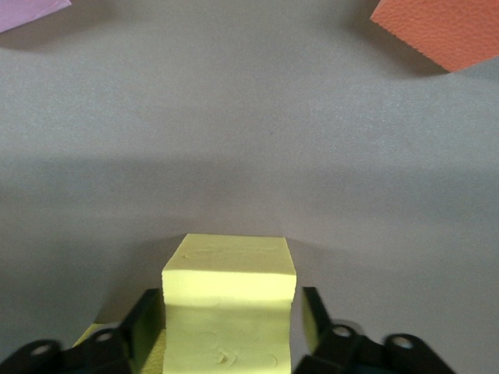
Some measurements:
What's the planar correction from the current tool axis to the red block near <454, 33>?
Answer: Right by 10.9 centimeters, up by 13.6 centimeters.
What's the planar correction from the current tool axis to the pink block near <16, 19>?
Answer: Left by 12.2 centimeters, up by 15.4 centimeters.
What distance is the yellow block near <229, 286> from the robot's fingertips?
Answer: 3.9 centimeters.
What's the distance to the red block near <454, 33> from the camera position?
Answer: 14.5 centimeters.
